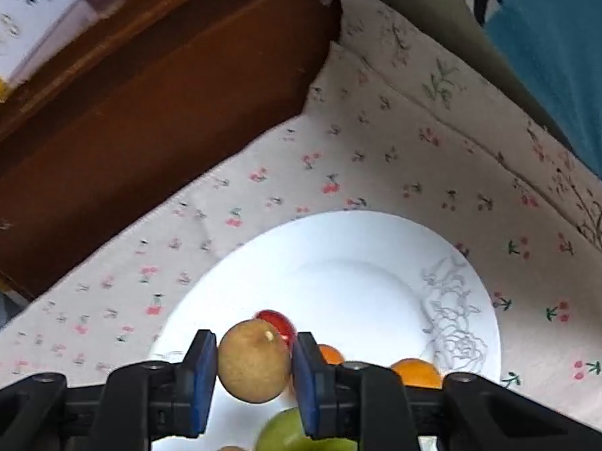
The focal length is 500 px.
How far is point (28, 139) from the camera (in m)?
0.398
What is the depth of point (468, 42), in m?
0.210
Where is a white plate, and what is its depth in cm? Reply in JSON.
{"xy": [375, 284], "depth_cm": 26.5}
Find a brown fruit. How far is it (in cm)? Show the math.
Location: (252, 350)
Edge pixels: (252, 403), (255, 319)
Size in the image = √((255 - 252)² + (403 - 319)²) = 84 px
Actual size ≈ 2.5 cm
Distance = focal length × actual size / size in the image = 500 × 2.5 / 84 = 14.9 cm
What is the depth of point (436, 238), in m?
0.250
